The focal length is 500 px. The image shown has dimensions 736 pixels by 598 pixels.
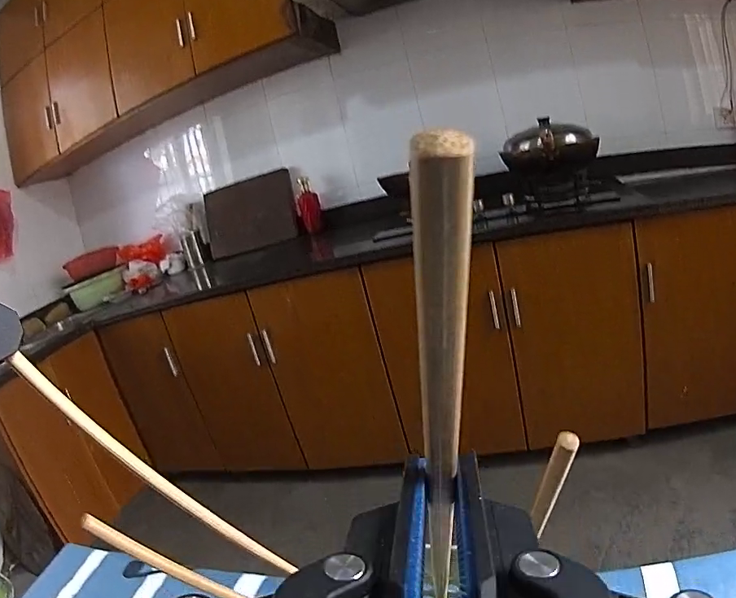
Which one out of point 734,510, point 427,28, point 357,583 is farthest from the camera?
point 427,28

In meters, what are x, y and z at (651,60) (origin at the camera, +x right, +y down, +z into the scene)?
(0.993, -0.908, 1.481)

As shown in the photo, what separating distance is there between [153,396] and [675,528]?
1819 millimetres

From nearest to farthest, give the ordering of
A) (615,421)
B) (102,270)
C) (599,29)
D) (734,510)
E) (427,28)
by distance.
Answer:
(734,510)
(615,421)
(599,29)
(427,28)
(102,270)

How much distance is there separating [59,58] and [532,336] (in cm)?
223.7

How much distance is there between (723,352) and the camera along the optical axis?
119.3 centimetres

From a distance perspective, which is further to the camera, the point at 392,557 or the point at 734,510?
the point at 734,510

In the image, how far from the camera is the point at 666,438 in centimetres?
135.7

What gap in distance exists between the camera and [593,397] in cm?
135.5

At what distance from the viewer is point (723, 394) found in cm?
122.9

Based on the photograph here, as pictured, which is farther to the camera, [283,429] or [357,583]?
[283,429]

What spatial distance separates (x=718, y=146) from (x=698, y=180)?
331 mm

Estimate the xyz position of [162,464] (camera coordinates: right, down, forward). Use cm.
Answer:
(-89.8, 67.6, 194.3)

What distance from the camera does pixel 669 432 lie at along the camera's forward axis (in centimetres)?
137.7

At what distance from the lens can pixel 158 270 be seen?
217.0cm

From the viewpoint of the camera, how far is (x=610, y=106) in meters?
1.582

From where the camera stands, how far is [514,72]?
165.0 cm

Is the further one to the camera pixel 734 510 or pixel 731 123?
pixel 731 123

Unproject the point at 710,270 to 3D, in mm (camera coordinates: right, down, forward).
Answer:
(922, -97, 1141)

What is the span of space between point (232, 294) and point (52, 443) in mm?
874

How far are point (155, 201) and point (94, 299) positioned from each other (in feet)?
1.772

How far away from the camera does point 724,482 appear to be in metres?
1.071

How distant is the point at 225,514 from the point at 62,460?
2.123 feet
